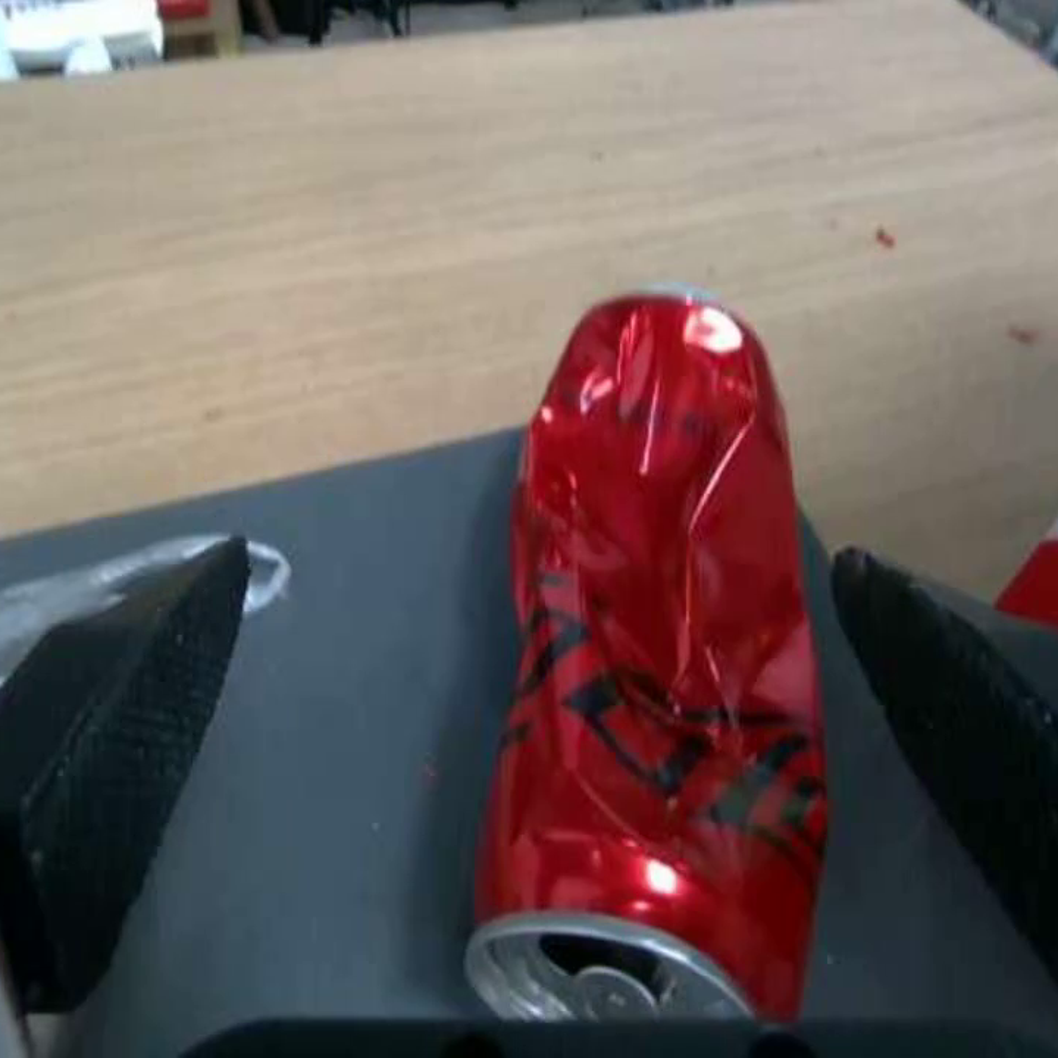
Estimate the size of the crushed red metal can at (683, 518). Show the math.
Real span ≈ 12.1 cm
Opposite edges: (646, 921), (704, 300)
Span in the image = √((704 - 646)² + (921 - 300)²) = 624 px
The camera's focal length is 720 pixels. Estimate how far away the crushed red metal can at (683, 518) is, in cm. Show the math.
Distance from the camera = focal length · real span / span in the image = 720 · 12.1 / 624 = 14.0 cm
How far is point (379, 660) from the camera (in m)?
0.189
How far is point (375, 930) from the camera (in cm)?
15.5
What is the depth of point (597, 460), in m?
0.172
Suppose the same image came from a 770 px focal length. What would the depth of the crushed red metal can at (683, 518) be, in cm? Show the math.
Distance from the camera = focal length · real span / span in the image = 770 · 12.1 / 624 = 14.9 cm
